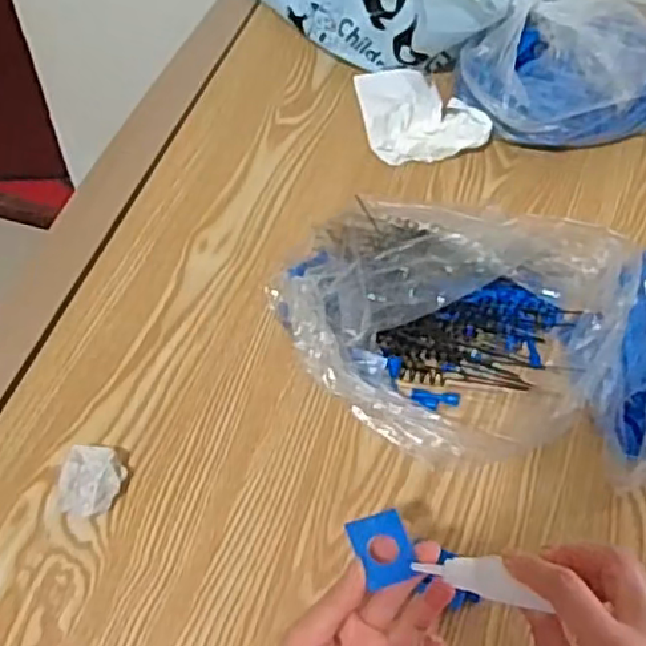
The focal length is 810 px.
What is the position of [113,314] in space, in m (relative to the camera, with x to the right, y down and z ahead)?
(-0.175, -0.007, 0.676)

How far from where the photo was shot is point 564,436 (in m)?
0.608

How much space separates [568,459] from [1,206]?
5.154 feet

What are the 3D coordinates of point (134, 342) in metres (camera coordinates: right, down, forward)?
(-0.154, 0.016, 0.660)

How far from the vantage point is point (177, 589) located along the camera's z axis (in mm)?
546

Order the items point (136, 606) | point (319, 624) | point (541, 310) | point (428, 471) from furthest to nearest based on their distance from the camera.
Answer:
point (541, 310)
point (428, 471)
point (136, 606)
point (319, 624)

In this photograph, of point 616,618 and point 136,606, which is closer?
point 616,618

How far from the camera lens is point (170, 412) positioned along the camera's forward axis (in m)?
0.622

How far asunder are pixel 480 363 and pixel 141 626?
0.322 m

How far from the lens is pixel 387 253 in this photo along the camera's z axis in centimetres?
65.1

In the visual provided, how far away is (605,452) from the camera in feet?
1.964

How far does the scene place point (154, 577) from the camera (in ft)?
1.803

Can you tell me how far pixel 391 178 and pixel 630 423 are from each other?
0.314 metres

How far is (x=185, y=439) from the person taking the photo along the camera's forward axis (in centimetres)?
60.8

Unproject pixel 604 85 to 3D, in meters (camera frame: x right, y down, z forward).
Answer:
(0.256, -0.216, 0.752)

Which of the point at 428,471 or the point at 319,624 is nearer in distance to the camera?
the point at 319,624

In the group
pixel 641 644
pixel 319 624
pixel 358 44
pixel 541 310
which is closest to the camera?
pixel 641 644

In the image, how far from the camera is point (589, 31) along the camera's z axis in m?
0.760

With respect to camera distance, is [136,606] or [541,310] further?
[541,310]

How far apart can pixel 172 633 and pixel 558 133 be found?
0.549m

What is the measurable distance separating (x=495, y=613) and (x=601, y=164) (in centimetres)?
45.1

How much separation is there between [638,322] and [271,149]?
1.224ft

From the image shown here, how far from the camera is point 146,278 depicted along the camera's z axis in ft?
2.292
